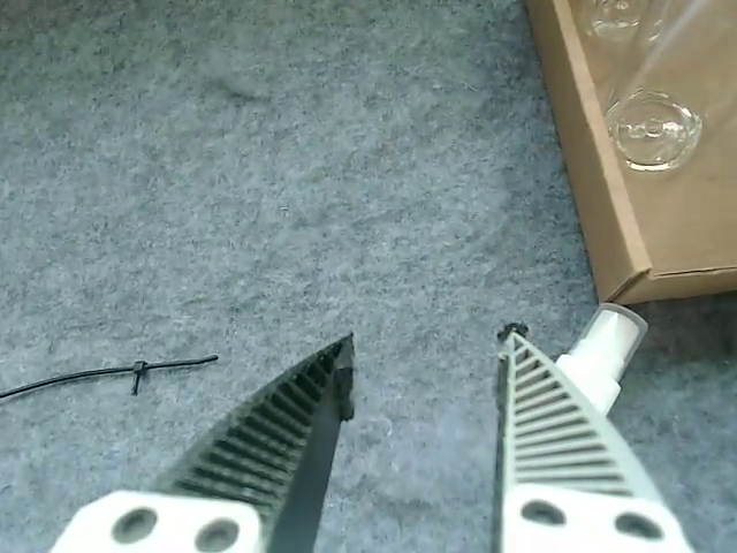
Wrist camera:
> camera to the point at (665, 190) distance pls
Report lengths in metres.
0.202 metres from the camera.
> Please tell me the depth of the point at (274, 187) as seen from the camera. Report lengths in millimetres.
About 234 millimetres.
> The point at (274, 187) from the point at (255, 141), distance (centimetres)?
About 2.7 centimetres.
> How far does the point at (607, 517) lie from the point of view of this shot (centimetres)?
It's roughly 7.3 centimetres from the lens.
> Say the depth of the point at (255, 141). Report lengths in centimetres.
I'd estimate 24.3 centimetres.
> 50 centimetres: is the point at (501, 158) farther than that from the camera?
no
